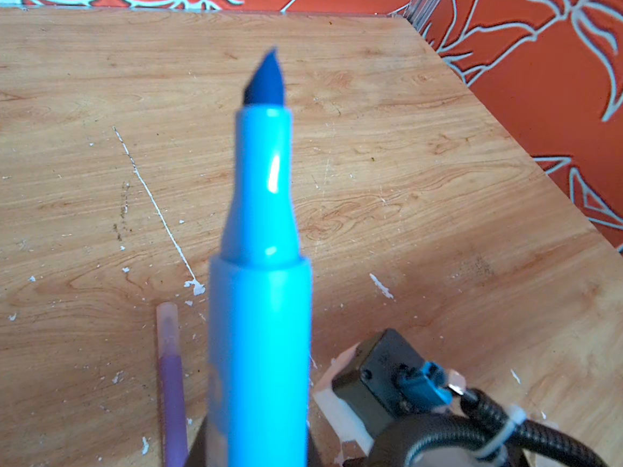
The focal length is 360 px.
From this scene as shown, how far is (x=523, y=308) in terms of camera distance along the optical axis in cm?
42.3

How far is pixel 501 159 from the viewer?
566mm

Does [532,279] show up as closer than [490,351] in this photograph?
No

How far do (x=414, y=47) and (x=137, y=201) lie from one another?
0.55 m

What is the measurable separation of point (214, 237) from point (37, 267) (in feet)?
0.46

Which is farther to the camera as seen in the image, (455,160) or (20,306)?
(455,160)

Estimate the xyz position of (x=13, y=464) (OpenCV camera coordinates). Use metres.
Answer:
(-0.171, 0.124, 0.182)

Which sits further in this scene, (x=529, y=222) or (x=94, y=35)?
(x=529, y=222)

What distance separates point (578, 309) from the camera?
45.7cm

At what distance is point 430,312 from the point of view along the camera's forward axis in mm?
369

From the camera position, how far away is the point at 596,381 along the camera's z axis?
16.11 inches

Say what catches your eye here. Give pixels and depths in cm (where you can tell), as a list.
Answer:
- blue pen (259, 340)
- translucent cap (167, 328): 24.7 cm

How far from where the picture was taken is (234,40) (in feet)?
1.54

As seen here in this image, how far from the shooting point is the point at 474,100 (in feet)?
2.08

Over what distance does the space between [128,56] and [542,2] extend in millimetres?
619

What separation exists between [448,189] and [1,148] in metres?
0.48

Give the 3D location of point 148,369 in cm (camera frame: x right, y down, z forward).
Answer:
(-11.4, 8.8, 23.7)

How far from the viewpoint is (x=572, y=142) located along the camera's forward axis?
0.64m
